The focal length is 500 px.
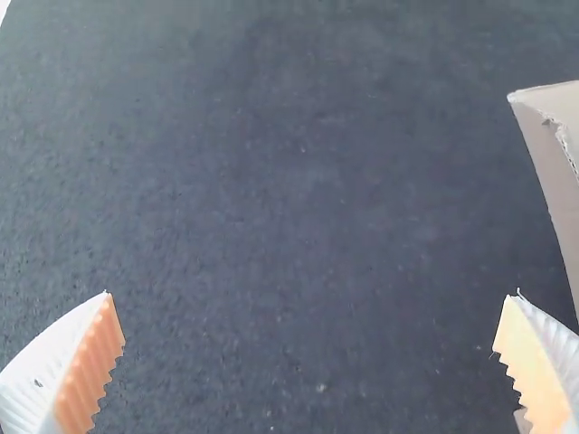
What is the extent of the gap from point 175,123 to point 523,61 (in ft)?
0.995

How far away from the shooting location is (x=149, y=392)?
26.6cm

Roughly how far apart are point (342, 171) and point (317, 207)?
0.106 feet

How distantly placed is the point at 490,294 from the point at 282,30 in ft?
0.930

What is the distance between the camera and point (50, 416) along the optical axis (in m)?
0.080

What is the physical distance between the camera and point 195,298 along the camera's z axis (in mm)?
295

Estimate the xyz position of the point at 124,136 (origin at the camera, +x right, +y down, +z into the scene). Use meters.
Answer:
(-0.147, -0.070, 0.361)

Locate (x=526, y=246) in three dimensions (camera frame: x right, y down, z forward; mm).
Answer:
(141, 13, 301)

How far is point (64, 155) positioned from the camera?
357 mm

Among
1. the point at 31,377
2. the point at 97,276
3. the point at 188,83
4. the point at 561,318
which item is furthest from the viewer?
the point at 188,83

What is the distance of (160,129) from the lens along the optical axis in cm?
36.2

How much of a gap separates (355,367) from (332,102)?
0.197m

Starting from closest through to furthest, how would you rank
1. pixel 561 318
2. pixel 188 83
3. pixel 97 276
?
pixel 561 318
pixel 97 276
pixel 188 83

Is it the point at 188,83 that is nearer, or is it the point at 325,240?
the point at 325,240

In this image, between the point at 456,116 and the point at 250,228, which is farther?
the point at 456,116

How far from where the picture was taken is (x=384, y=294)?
11.48 inches

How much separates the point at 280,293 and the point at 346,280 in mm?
41

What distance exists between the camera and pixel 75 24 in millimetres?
450

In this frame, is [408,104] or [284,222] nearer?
[284,222]

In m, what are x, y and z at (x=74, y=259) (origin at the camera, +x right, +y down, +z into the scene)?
(-0.165, 0.023, 0.312)

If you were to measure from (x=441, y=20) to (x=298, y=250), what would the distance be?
0.872 ft

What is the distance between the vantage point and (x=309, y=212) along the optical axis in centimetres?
32.1

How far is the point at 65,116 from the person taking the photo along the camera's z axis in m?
0.379
